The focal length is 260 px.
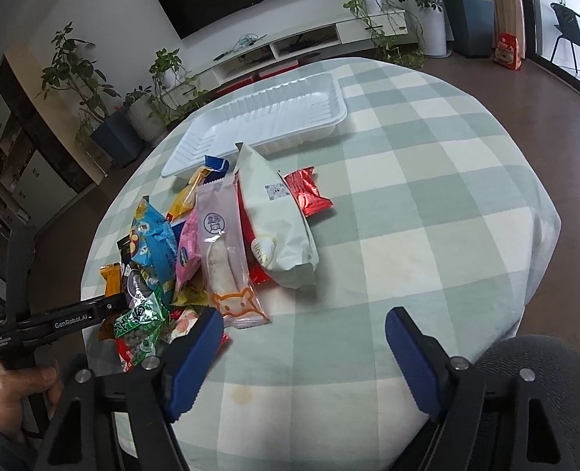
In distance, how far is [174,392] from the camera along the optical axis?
62 millimetres

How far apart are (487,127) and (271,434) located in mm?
369

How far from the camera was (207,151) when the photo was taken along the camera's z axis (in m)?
0.403

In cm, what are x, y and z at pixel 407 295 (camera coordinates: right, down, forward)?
(7.9, 4.0, 15.9)

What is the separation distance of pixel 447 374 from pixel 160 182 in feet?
1.541

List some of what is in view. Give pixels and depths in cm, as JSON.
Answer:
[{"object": "green-and-white checked desk", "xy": [421, 211], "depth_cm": 19.4}]

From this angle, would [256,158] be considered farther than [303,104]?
No

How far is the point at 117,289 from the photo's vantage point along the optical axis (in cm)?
22.9

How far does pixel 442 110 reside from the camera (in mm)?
264

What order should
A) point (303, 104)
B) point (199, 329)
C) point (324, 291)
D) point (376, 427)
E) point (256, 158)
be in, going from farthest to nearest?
point (303, 104)
point (256, 158)
point (324, 291)
point (376, 427)
point (199, 329)

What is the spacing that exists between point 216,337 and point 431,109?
1.138 ft

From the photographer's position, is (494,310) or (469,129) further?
(469,129)

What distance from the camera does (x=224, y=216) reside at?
183 millimetres

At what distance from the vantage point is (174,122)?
2.091 metres

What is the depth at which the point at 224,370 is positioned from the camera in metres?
0.172

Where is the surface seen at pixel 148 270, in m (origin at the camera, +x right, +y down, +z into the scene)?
(-0.132, 0.032, 0.214)

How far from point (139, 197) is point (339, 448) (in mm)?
472

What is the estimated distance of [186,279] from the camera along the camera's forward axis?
0.646 ft
